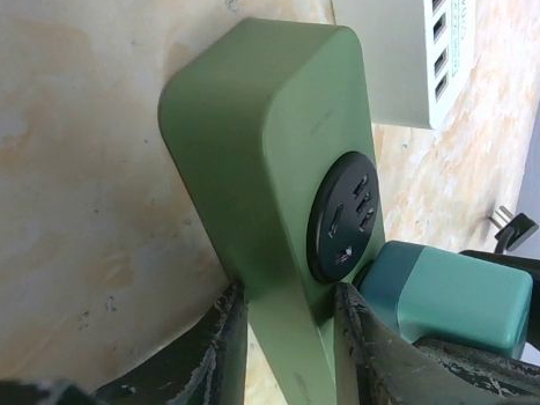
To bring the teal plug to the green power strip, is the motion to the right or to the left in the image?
left
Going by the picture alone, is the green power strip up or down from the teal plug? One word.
up
